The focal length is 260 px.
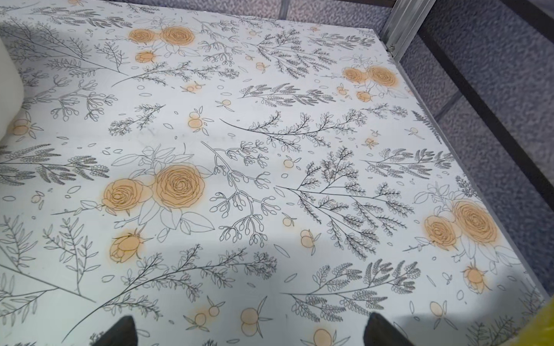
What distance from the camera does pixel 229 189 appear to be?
0.202m

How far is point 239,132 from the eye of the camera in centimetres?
23.9

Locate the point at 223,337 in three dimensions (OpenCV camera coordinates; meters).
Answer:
(-0.032, 0.090, 0.145)

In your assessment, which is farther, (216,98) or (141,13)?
(141,13)

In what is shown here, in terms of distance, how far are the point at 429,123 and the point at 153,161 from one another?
0.299m

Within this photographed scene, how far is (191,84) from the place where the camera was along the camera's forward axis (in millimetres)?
260

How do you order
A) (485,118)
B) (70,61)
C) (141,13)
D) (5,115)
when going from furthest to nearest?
1. (485,118)
2. (141,13)
3. (70,61)
4. (5,115)

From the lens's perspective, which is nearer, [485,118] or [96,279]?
[96,279]

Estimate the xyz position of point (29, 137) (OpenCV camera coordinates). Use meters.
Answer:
(-0.196, -0.026, 0.182)

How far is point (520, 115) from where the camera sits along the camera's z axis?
0.306 metres

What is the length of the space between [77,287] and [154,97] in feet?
0.541

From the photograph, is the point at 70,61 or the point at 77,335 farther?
the point at 70,61

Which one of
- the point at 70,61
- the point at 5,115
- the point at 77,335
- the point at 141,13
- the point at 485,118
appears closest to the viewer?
the point at 77,335

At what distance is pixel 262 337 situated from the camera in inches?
5.90

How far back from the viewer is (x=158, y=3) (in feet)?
1.238

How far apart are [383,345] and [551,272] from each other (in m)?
0.253

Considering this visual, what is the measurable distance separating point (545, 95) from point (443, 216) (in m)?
0.166

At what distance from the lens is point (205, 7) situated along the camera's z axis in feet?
1.301

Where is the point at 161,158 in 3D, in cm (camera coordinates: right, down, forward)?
(-9.6, -1.1, 20.3)

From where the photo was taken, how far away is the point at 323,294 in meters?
0.174

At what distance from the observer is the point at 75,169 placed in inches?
7.00

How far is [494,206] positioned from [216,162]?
0.293 meters
